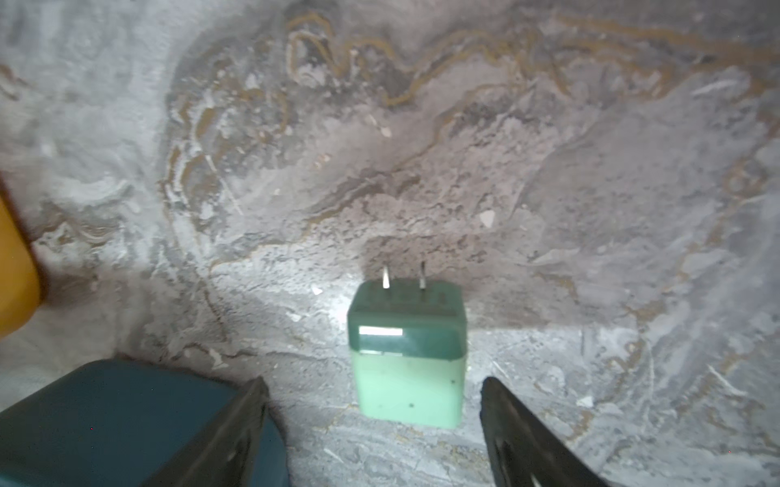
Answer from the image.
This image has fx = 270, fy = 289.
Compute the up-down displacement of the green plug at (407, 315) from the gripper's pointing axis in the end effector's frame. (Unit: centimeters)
up by 2.5
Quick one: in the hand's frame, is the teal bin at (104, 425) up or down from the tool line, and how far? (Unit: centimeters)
down by 3.9
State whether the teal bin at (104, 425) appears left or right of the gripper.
left
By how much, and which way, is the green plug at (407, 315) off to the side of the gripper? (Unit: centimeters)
right by 1.0
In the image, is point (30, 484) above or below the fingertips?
below
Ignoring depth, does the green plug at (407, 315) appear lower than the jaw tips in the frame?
no
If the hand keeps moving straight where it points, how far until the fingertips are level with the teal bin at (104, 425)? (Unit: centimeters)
1.3
